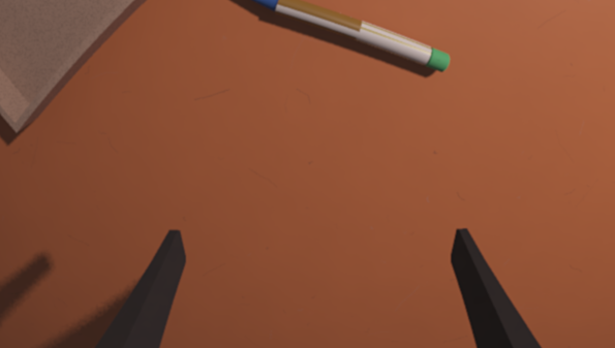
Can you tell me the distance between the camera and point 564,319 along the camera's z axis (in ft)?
1.011

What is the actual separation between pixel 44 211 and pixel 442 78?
0.264 m

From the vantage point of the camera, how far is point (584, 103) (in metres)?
0.221

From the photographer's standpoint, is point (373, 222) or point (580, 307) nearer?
point (373, 222)

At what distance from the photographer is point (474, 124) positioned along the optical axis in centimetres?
22.9

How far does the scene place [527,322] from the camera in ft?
1.007

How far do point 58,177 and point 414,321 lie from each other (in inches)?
10.40

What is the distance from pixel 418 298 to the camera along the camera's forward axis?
0.290m

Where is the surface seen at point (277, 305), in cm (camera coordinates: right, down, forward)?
(-2.0, 9.1, 29.2)

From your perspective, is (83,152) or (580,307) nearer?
(83,152)

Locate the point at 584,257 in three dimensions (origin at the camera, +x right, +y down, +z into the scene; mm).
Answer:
(205, 64, 276)

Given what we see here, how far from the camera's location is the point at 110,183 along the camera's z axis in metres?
0.248

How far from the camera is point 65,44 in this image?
0.672 ft

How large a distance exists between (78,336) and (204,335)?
11.9 cm

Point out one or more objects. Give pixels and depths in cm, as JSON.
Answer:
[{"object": "pen", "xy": [350, 28], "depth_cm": 19.6}]

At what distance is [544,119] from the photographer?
0.226 m

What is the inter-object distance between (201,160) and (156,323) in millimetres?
154
